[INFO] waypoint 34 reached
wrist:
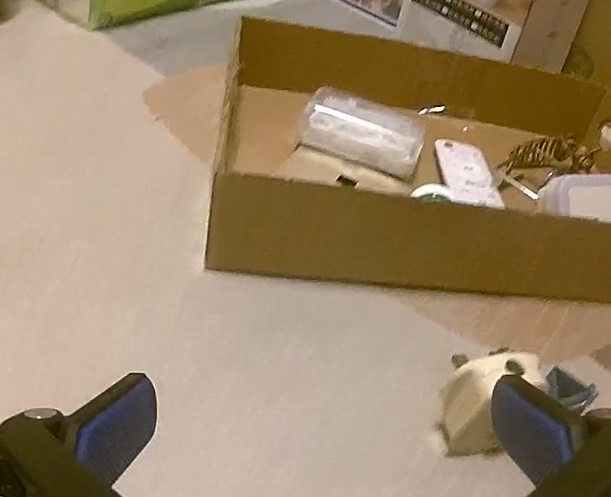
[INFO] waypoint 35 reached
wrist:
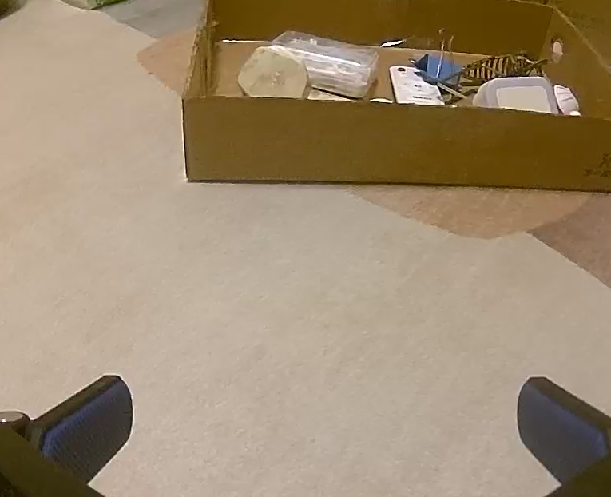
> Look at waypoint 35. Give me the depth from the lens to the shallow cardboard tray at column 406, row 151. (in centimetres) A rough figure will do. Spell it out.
Thirty-eight centimetres.
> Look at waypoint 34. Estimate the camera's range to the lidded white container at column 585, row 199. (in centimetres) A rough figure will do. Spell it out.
Thirty-five centimetres.
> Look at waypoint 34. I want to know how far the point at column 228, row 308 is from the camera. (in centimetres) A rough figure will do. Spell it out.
Thirty-one centimetres.
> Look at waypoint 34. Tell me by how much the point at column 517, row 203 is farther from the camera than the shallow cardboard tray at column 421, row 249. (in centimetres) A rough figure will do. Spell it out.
Eleven centimetres.
